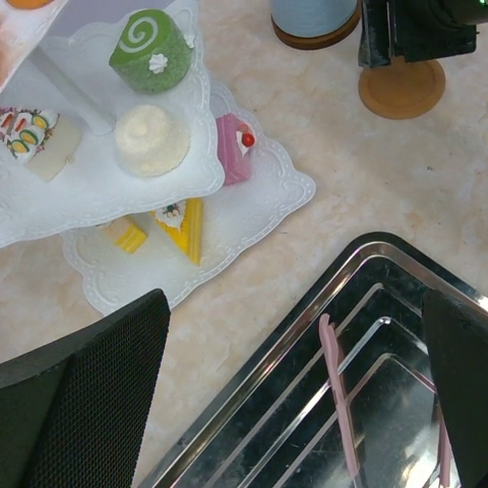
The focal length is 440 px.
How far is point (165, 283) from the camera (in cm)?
44.0
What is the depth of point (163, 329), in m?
0.142
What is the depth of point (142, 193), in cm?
32.8
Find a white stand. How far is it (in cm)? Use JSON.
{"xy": [98, 117], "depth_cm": 34.1}
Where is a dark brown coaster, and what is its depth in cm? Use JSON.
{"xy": [403, 86], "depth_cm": 46.5}
